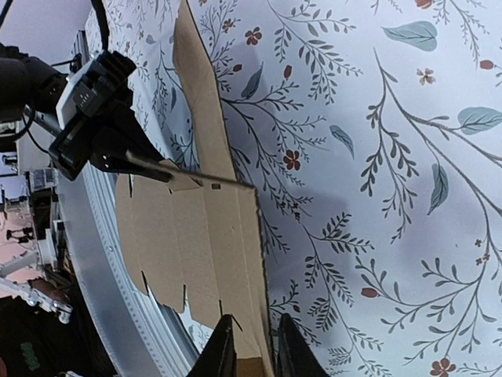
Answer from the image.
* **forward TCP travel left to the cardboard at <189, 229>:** 14.8 cm
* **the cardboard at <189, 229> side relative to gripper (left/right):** Left
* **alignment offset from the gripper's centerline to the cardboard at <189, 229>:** Left 6.1 cm / down 5.4 cm
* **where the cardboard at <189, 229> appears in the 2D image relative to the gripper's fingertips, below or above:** Above
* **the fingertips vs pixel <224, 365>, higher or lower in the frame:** Higher
